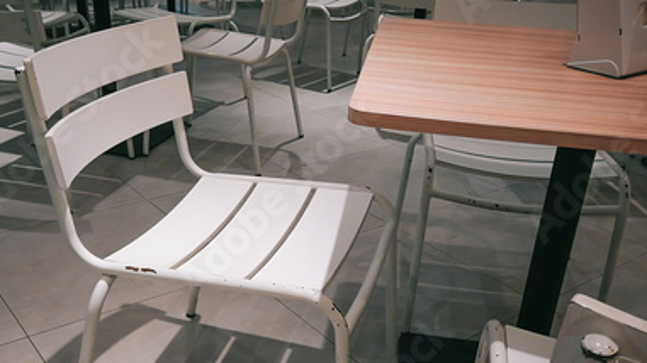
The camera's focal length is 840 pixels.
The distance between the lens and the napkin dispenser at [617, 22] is 1.34 metres.
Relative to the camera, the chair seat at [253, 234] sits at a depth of 1.54 metres.
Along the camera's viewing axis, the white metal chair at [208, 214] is 1.61 metres out.
